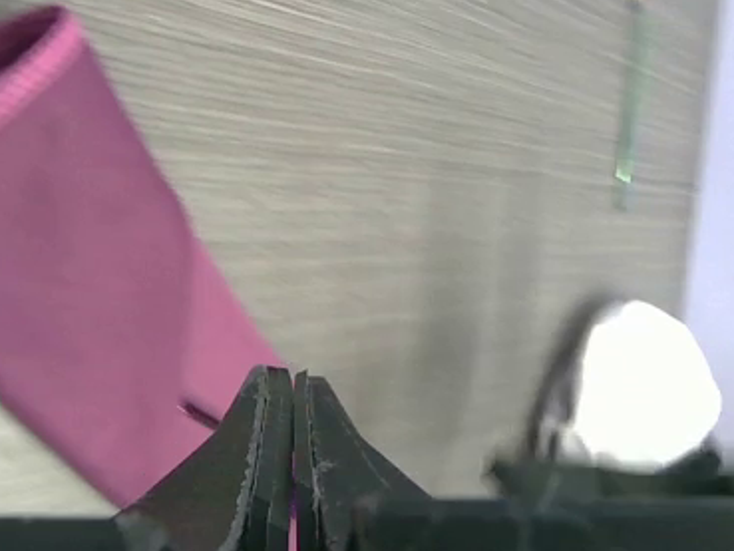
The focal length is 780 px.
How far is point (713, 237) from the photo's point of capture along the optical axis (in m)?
0.789

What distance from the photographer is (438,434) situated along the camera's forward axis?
1.495 ft

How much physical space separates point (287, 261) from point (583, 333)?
329mm

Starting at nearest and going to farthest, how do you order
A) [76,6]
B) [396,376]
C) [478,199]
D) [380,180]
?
[76,6]
[380,180]
[396,376]
[478,199]

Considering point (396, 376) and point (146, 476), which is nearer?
point (146, 476)

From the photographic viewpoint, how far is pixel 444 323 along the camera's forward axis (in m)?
0.445

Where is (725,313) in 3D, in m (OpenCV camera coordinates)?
(0.348, 0.037, 0.786)

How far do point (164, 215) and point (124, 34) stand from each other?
66mm

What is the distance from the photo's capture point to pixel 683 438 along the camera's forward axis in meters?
0.669

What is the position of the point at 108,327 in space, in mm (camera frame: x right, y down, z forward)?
(-83, 17, 245)

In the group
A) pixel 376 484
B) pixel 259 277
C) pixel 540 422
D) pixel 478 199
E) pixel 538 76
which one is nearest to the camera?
pixel 376 484

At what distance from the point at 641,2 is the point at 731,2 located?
0.226 m

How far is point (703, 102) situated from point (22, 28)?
679 mm

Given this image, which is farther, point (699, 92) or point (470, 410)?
point (699, 92)

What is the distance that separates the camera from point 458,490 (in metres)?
0.480

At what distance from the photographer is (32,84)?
20.4 cm

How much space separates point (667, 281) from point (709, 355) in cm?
11.6

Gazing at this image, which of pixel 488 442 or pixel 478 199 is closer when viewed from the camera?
pixel 478 199

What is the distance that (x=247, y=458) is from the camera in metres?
0.097

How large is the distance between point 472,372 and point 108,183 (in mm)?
294

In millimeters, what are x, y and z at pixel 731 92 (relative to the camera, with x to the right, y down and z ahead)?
(349, -176, 778)

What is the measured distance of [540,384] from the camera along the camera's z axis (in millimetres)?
551

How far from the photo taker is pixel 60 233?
0.226 meters
